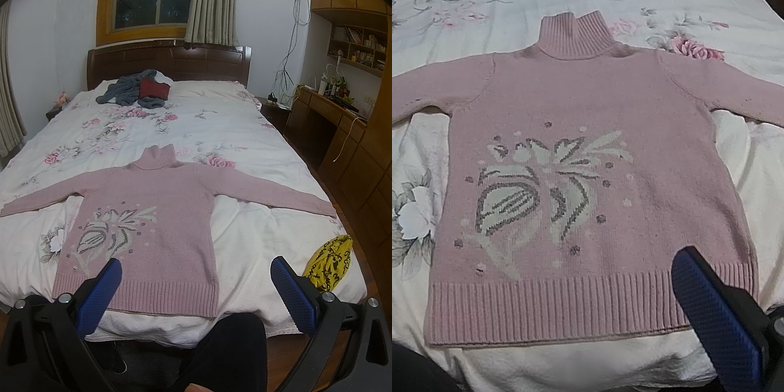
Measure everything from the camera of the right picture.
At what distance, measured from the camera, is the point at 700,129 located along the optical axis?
581 millimetres

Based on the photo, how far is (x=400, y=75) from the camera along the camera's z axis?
572 millimetres

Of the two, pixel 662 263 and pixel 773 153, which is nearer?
pixel 662 263

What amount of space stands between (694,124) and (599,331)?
36.4cm

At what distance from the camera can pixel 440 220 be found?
43.0 cm

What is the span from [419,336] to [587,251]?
0.747 ft

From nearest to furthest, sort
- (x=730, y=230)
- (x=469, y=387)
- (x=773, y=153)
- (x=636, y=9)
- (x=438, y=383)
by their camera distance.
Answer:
1. (x=438, y=383)
2. (x=469, y=387)
3. (x=730, y=230)
4. (x=773, y=153)
5. (x=636, y=9)

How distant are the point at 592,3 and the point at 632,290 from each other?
2.238 ft

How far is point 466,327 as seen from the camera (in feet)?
1.26

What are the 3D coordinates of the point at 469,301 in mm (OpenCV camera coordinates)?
(-135, 127, 399)

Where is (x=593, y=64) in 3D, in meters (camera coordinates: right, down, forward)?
(0.015, -0.248, 0.662)

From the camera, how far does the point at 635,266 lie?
449 mm

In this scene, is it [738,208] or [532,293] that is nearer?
[532,293]

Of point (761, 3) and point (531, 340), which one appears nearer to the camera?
point (531, 340)

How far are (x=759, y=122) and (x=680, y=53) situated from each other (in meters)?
0.22

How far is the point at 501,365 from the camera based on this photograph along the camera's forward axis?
38.7cm

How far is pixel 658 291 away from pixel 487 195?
254 millimetres

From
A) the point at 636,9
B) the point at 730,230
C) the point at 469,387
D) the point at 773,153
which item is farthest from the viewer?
the point at 636,9

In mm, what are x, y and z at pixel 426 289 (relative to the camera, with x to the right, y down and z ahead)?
(-187, 117, 394)

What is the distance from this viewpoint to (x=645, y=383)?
459 millimetres

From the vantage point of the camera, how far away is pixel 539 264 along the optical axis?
43.4 centimetres

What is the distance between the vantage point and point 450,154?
0.49 metres

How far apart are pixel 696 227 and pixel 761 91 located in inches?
14.67
